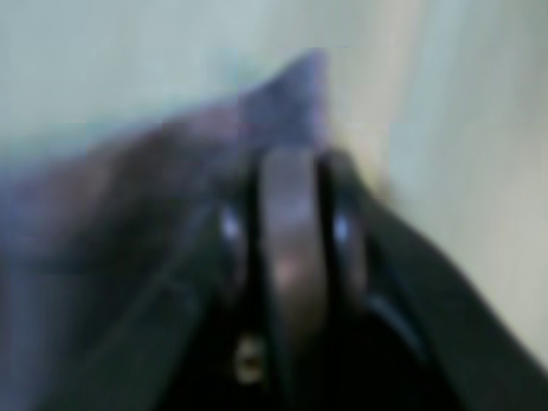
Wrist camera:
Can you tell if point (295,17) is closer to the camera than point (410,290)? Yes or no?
No
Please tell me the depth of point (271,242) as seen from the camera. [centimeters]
Maybe 9.6 cm.
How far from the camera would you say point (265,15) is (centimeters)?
I'd estimate 13.4 cm.
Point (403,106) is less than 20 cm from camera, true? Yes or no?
Yes
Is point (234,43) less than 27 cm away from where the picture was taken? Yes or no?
Yes
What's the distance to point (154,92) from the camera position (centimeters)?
Approximately 13.4 cm.
